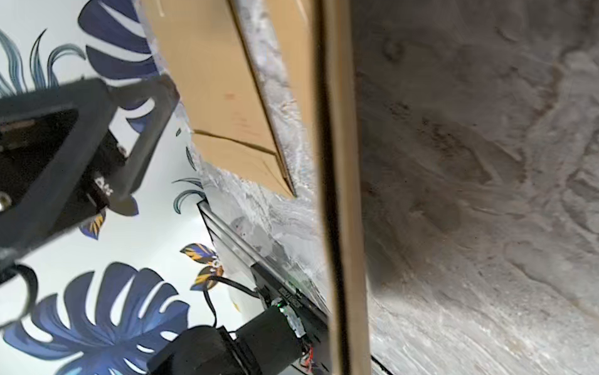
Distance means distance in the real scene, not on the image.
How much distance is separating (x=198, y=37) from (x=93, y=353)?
51.4 centimetres

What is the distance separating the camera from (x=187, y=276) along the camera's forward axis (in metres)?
0.734

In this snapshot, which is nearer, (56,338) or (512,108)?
(512,108)

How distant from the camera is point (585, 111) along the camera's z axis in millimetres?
124

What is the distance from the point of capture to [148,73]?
2.098ft

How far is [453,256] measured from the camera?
0.209m

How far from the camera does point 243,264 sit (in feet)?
2.043

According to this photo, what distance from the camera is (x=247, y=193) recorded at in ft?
1.562

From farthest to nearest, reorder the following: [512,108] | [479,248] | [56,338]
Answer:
[56,338] → [479,248] → [512,108]

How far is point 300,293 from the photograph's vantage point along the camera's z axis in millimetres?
455

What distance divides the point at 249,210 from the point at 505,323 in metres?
0.339

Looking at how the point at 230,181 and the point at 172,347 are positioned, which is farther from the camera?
the point at 230,181

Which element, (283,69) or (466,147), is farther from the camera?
(283,69)

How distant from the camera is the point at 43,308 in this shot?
63.8cm

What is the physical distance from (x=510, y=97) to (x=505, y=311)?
0.100 metres

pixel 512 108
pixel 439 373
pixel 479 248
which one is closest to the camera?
pixel 512 108

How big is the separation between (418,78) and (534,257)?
87mm

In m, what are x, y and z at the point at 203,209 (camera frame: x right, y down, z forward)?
(-0.149, 0.033, 0.705)

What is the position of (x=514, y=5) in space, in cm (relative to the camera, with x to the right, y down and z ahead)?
(7.1, -5.6, 13.1)

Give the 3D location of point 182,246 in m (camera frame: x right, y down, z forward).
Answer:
(-0.184, 0.089, 0.718)

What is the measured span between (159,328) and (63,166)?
56.9 centimetres

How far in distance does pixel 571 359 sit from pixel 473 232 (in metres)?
0.064

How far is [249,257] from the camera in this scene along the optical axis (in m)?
0.576
